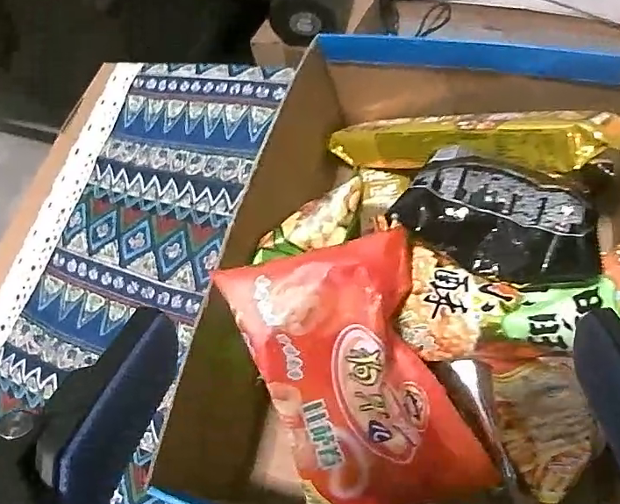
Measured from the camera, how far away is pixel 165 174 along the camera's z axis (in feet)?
1.550

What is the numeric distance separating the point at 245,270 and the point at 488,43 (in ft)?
0.677

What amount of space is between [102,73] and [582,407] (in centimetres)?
54.6

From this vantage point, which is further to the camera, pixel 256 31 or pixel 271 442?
pixel 256 31

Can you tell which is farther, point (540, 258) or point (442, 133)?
point (442, 133)

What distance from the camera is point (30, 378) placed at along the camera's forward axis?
38.3 cm

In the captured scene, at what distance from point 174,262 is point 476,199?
0.878ft

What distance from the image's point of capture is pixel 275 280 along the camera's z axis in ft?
0.794

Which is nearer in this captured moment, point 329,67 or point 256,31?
point 329,67

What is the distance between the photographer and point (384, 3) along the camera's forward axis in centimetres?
99.7

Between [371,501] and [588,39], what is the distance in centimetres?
95.6

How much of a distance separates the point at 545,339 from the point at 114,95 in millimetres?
472

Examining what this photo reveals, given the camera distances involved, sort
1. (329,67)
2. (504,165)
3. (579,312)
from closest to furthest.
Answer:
(579,312)
(504,165)
(329,67)

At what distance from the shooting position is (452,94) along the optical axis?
0.355m

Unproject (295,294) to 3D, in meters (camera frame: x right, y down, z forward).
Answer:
(-0.006, 0.019, 0.240)

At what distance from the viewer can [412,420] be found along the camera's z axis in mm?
245

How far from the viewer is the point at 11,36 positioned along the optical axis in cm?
62.1

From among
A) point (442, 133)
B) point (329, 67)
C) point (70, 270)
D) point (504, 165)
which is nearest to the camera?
point (504, 165)

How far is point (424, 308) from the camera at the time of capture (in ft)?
0.841

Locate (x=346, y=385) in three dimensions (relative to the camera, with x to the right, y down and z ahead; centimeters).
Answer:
(1.6, 6.2, 24.4)

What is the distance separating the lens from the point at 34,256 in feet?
1.480

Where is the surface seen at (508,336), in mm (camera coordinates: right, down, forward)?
(90, 41, 235)

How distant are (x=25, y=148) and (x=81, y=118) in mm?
724
